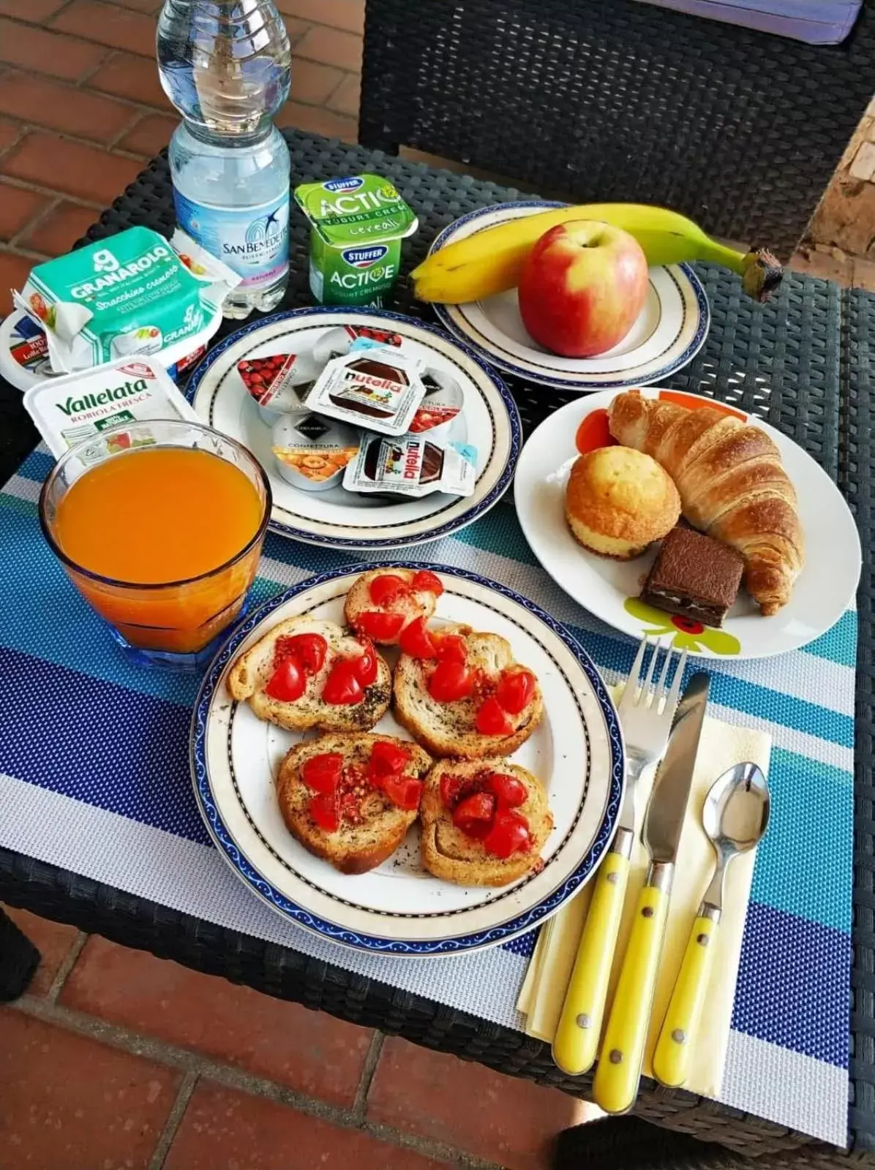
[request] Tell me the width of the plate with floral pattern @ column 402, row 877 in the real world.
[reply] 18.3 cm
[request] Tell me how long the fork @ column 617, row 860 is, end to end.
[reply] 18.6 cm
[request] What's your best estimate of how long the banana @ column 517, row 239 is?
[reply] 22.1 cm
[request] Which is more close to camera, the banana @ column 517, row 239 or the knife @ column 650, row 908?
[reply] the knife
